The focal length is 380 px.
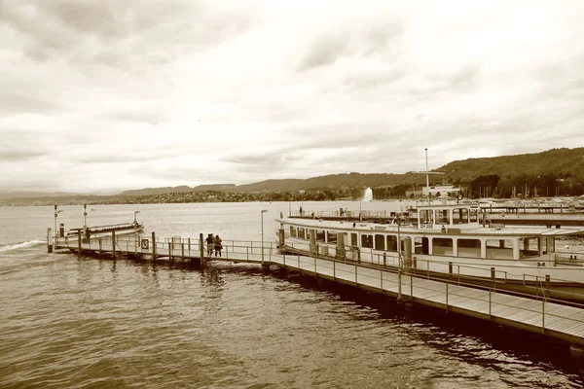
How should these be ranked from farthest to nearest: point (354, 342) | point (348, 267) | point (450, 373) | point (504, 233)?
point (348, 267), point (504, 233), point (354, 342), point (450, 373)

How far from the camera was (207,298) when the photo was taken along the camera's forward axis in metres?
24.9

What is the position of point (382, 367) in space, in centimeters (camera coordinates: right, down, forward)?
(345, 662, 1457)

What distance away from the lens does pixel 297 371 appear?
14.5 m

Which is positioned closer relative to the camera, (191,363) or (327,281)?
(191,363)

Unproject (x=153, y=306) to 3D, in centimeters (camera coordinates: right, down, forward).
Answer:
(-851, 690, 2336)

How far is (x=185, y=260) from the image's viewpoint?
37719 mm

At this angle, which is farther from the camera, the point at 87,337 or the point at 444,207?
the point at 444,207

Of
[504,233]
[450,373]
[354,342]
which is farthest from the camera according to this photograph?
[504,233]

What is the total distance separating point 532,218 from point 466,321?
51.7 meters

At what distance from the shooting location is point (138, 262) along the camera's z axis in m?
38.3

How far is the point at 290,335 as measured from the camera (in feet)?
59.0

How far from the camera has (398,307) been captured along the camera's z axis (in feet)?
69.5

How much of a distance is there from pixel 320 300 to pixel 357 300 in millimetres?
2262

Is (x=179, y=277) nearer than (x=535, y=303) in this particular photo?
No

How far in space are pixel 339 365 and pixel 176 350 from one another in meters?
7.08

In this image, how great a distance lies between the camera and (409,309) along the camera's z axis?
66.7 feet

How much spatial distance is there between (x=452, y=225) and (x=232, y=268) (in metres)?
18.8

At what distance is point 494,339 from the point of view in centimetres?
1664

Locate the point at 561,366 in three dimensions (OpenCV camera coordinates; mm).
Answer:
(9962, 6359, 14086)

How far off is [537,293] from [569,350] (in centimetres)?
449

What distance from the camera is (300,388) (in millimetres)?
13227

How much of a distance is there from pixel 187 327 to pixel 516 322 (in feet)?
49.5
